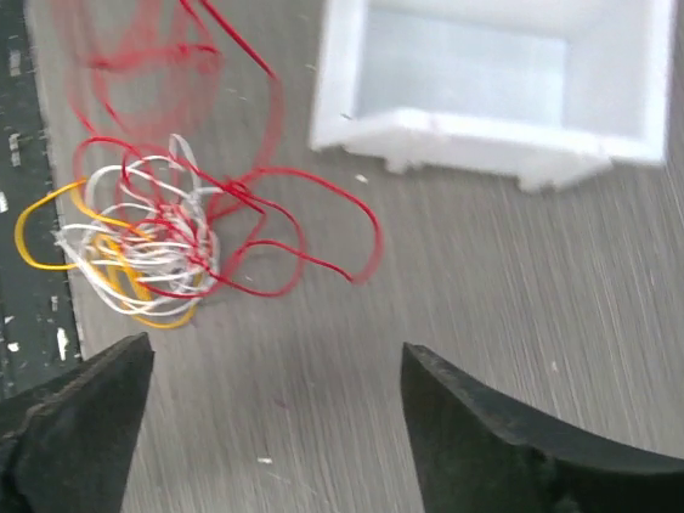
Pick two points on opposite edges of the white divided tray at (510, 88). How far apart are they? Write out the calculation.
True size ~ 18.4 cm
Opposite edges: (316, 95), (668, 95)
Apparent size = 668 - 316 = 352 px
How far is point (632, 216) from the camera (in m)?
0.347
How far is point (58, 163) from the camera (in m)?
0.323
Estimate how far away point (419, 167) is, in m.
0.340
